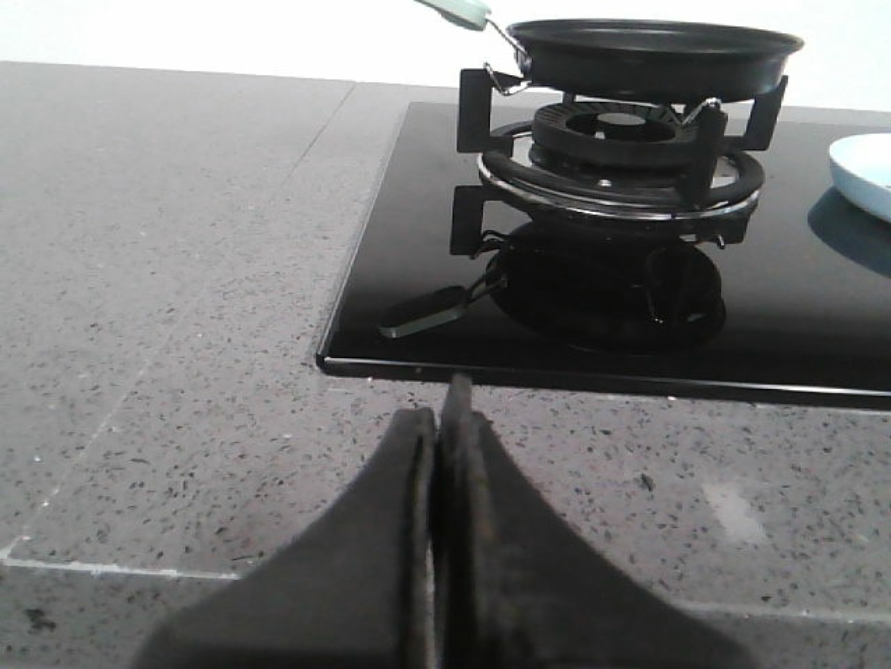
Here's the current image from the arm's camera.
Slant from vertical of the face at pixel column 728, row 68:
8 deg
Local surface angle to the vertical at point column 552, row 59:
16 deg
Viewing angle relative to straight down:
58 deg
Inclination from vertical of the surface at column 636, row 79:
17 deg
